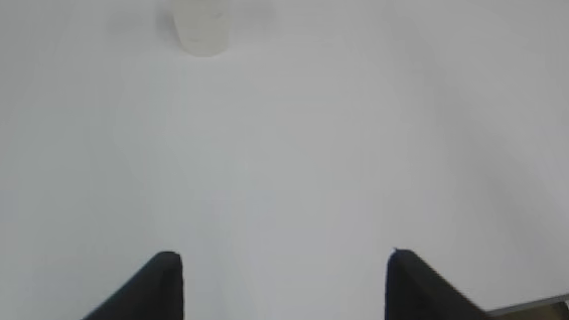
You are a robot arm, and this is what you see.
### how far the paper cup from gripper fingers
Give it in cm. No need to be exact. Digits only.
40

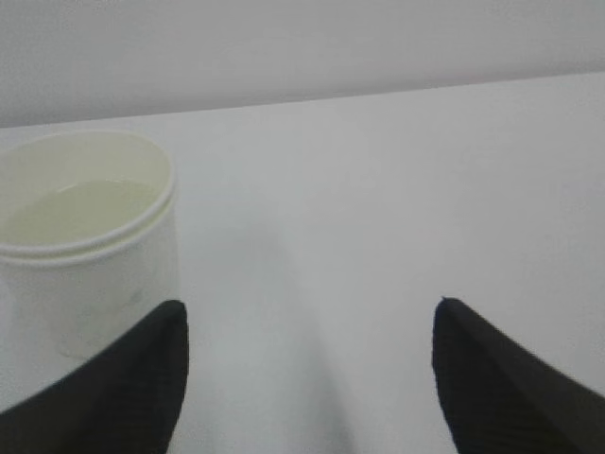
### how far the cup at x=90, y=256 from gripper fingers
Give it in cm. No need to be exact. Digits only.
8

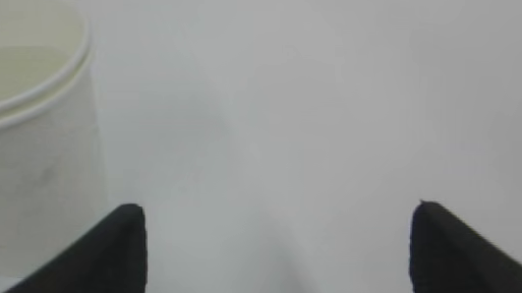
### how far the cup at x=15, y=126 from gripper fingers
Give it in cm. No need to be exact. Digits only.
8

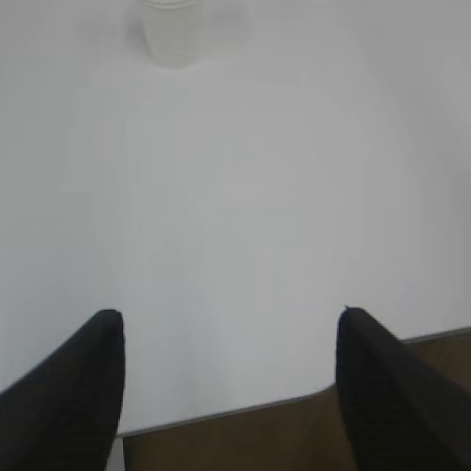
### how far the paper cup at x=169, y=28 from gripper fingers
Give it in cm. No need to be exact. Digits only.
41

